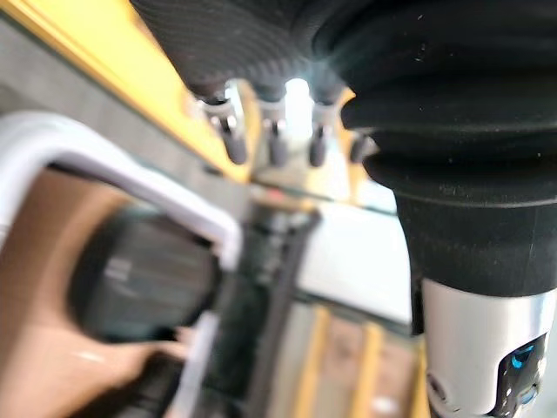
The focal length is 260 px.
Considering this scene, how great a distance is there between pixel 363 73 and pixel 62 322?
0.911 feet

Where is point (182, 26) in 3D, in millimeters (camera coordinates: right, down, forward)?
(-27, -49, 70)

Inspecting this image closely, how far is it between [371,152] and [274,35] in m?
0.04

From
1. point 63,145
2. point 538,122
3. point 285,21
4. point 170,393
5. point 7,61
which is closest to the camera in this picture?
point 538,122

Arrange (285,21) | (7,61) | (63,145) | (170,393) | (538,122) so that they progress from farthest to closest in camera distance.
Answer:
(7,61) → (170,393) → (63,145) → (285,21) → (538,122)

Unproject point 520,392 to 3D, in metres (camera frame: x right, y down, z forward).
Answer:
(0.076, 0.057, 0.085)

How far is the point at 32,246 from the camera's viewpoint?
0.695 ft

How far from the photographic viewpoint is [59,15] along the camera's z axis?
0.41m

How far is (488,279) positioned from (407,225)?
23mm

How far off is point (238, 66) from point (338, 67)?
35 millimetres

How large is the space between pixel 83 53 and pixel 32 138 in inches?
15.28

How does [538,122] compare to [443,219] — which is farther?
[443,219]

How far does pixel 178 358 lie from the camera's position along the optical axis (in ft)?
1.28

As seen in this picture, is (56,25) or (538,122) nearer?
(538,122)

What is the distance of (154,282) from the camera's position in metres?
0.26

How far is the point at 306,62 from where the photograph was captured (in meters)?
0.08

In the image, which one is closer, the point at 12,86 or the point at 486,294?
the point at 486,294

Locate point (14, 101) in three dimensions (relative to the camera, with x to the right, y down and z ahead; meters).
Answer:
(-0.552, -0.231, 0.532)

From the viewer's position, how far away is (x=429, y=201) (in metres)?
0.06

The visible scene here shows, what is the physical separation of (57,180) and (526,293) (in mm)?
305

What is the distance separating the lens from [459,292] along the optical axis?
0.241ft

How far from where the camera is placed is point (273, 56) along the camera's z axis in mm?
78

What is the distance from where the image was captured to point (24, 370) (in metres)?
0.19
